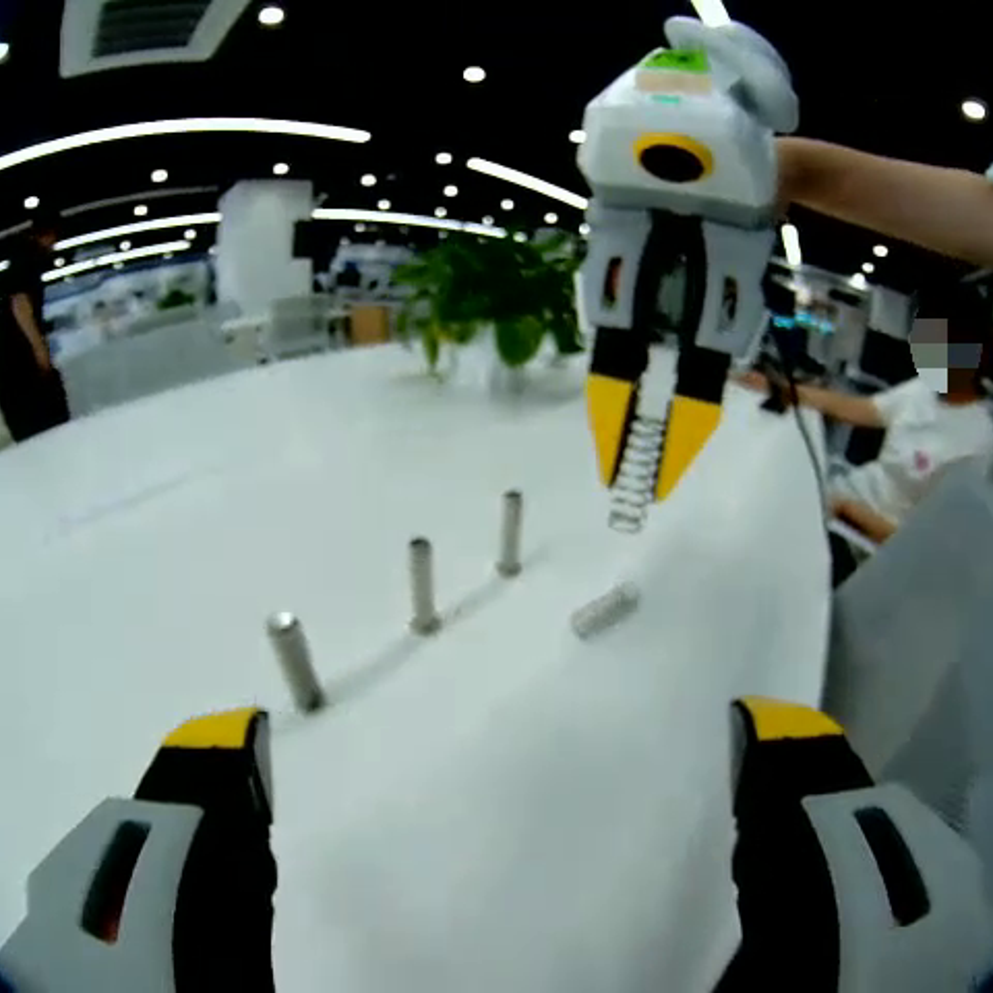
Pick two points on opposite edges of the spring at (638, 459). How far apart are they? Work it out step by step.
True size ≈ 5.1 cm
Edge pixels: (624, 530), (647, 418)
Size in the image = sqrt((647 - 624)^2 + (530 - 418)^2) = 114 px
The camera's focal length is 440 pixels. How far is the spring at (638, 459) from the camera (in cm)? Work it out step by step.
Distance from the camera = focal length * true size / size in the image = 440 * 5.1 / 114 = 19.7 cm
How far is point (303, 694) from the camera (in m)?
0.178
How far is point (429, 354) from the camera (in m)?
0.705
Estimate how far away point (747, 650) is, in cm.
23.0
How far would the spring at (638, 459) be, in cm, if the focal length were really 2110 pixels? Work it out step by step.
Distance from the camera = focal length * true size / size in the image = 2110 * 5.1 / 114 = 94.4 cm
